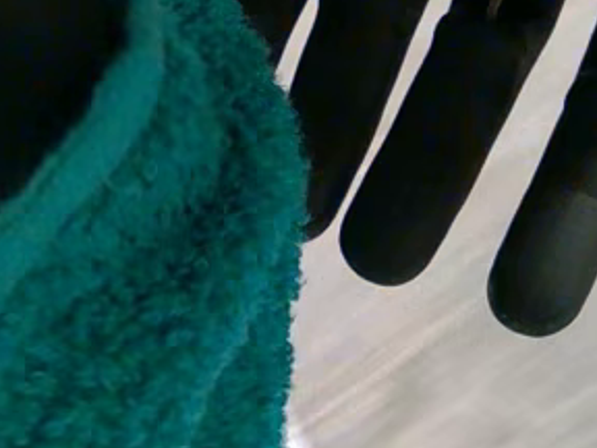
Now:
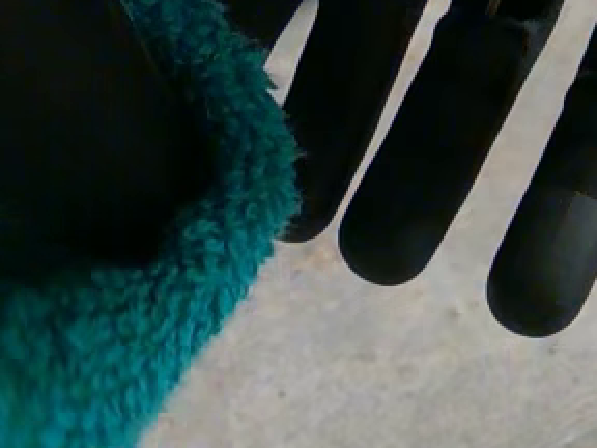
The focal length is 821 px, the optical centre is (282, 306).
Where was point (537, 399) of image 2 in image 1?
out of view
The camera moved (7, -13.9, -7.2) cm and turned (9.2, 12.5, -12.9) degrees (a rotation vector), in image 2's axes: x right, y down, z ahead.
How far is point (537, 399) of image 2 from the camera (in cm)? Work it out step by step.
Match in image 1: out of view, so can't triangulate
Estimated depth ≈ 68.7 cm
